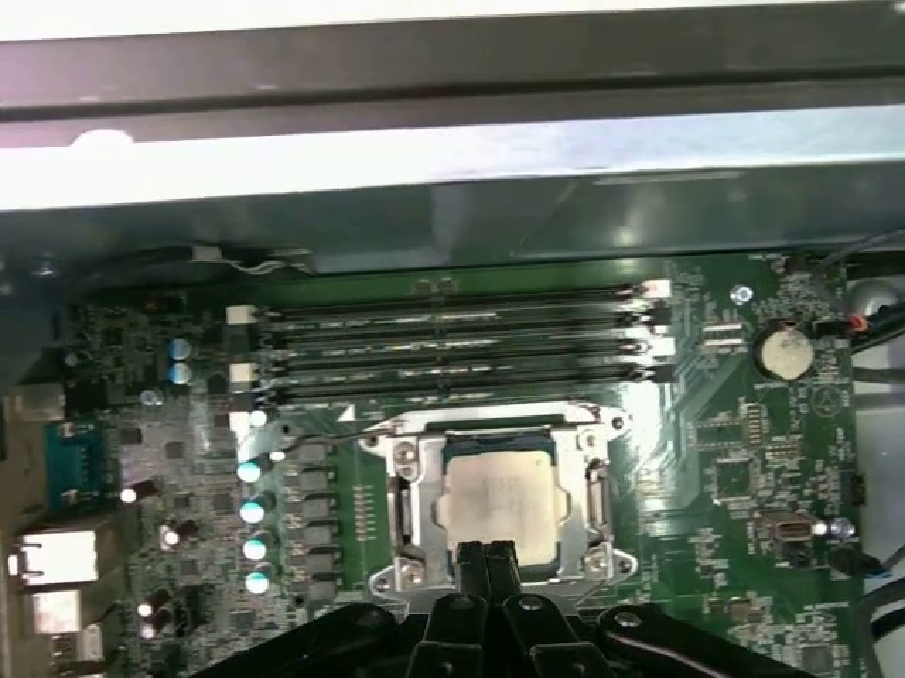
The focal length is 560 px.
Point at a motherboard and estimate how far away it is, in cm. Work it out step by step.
Position in the image: (275, 452)
Edge pixels: (47, 466), (855, 464)
Size in the image = sqrt((855 - 47)^2 + (466 - 464)^2) = 808 px
Physical size ≈ 31.0 cm
Distance from the camera = focal length * physical size / size in the image = 560 * 31.0 / 808 = 21.5 cm
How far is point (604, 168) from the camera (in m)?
0.07
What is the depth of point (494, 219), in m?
0.14
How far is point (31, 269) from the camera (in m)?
0.15
